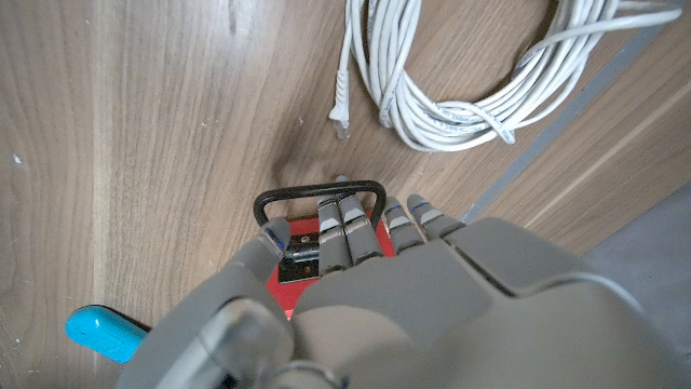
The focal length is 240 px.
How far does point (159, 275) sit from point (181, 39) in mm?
225

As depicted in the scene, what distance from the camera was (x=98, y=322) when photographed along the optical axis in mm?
270

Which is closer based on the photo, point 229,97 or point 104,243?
point 229,97

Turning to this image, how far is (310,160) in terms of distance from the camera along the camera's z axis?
0.212 meters

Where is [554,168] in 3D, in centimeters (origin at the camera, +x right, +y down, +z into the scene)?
(23.8, -3.4, 26.7)

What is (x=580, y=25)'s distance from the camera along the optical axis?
15.4 cm

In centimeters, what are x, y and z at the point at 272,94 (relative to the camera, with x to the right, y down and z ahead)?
(-5.0, -7.2, 17.6)

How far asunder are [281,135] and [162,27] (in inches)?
3.58

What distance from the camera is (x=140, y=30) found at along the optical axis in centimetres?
14.4

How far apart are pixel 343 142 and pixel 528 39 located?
157mm

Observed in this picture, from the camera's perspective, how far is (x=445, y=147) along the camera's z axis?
0.608ft

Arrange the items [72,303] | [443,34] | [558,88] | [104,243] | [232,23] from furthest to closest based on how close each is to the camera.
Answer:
1. [72,303]
2. [104,243]
3. [558,88]
4. [443,34]
5. [232,23]

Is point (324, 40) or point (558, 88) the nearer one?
point (324, 40)

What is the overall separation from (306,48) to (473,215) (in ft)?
0.825

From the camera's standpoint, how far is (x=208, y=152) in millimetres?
193

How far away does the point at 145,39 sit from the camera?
0.146 metres

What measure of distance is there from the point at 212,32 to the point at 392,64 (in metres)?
0.114

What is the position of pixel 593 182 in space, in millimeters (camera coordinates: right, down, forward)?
(307, -21, 291)

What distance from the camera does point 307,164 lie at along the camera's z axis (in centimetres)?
21.4

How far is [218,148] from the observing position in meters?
0.192

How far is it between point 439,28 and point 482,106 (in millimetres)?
63

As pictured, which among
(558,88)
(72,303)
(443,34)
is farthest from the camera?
(72,303)

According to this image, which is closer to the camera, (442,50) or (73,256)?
(442,50)
